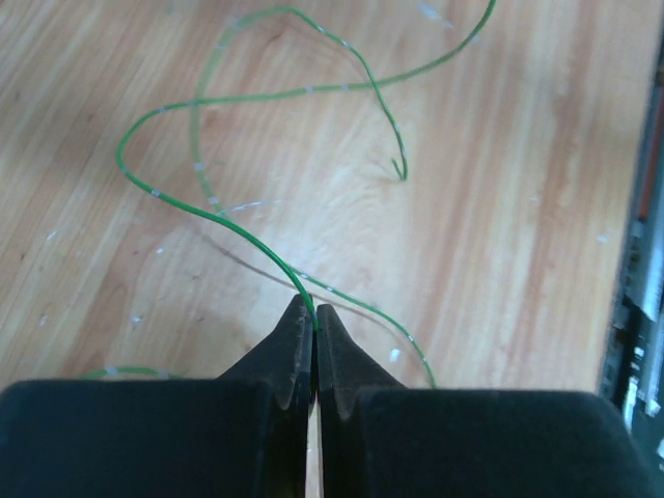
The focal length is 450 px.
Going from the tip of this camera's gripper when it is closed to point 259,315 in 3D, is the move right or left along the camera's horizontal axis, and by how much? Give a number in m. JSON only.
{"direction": "left", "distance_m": 0.026}

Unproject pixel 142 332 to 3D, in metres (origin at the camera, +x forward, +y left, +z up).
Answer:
(0.179, 0.077, -0.034)

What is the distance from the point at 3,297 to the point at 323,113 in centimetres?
15.8

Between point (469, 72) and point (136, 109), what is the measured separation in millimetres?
185

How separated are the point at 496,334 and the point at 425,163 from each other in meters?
0.10

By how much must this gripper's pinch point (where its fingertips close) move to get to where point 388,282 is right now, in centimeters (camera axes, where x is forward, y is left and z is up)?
(7.6, -3.4, 0.3)

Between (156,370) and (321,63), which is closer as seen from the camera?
(156,370)

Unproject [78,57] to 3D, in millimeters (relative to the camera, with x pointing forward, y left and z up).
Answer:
(183, 106, 80)

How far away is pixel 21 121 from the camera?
0.562 feet

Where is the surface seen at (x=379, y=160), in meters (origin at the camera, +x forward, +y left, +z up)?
(0.232, -0.024, 0.046)

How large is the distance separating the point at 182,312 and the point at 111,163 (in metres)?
0.07

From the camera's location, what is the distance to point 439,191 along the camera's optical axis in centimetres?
24.4

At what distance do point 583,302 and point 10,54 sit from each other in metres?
0.32

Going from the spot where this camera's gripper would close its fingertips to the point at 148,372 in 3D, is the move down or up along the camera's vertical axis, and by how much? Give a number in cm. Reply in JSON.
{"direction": "down", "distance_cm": 3.0}

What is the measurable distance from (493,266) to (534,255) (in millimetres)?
32

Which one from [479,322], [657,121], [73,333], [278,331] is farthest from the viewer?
[657,121]

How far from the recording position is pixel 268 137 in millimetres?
210

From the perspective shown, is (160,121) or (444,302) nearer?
(160,121)

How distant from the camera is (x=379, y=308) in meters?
0.22

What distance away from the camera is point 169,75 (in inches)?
7.73

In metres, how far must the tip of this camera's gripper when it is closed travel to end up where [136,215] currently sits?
0.09

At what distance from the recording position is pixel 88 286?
173mm

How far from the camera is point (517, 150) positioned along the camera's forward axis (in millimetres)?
269

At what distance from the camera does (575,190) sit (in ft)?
0.93

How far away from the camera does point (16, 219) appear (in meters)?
0.17

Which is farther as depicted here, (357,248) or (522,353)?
(522,353)

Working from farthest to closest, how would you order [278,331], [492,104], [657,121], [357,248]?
[657,121] → [492,104] → [357,248] → [278,331]
